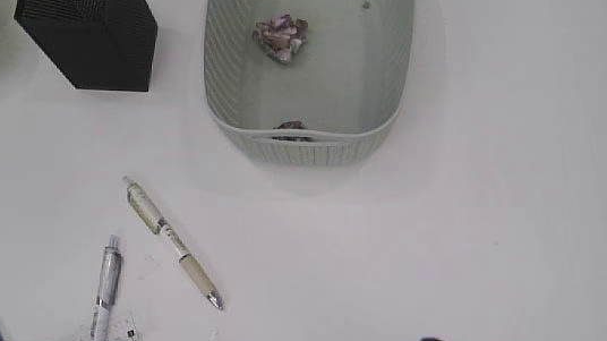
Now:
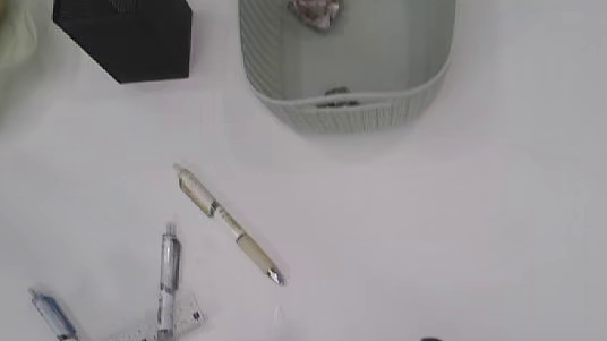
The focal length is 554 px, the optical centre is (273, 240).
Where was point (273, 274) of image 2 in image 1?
[213, 298]
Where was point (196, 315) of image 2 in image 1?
[131, 333]
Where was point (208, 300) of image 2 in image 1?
[145, 319]
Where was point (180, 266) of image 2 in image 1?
[120, 281]
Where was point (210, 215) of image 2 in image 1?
[155, 232]
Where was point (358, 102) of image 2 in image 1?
[311, 138]
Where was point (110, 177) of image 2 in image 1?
[56, 183]
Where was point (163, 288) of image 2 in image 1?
[100, 302]
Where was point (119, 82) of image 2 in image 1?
[76, 87]
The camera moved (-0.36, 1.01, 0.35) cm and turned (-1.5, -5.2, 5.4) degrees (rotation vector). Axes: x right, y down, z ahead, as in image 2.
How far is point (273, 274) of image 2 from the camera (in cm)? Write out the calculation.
Same point in image 1: (213, 298)
Lens distortion: small
With the camera's turn undone = (213, 298) rotated by (1.5, 5.2, -5.4) degrees = (269, 286)
Shift in y = 286 − 274 = 12 px
Pixels from centre = 286 − 240 = 46 px
Depth = (focal length × move down − pixels from centre × move ahead) ÷ shift = (554 × 1.01 − 46 × 0.35) ÷ 12 = (559.54 − 16.1) ÷ 12 = 543.44 ÷ 12 = 45.3 cm
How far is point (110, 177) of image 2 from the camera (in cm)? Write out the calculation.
Same point in image 1: (56, 183)
Lens distortion: small
With the camera's turn undone = (56, 183) rotated by (1.5, 5.2, -5.4) degrees = (107, 188)
Shift in y = 188 − 177 = 11 px
Pixels from centre = 188 − 240 = -52 px
Depth = (focal length × move down − pixels from centre × move ahead) ÷ shift = (554 × 1.01 − (-52) × 0.35) ÷ 11 = (559.54 − (-18.2)) ÷ 11 = 577.74 ÷ 11 = 52.5 cm
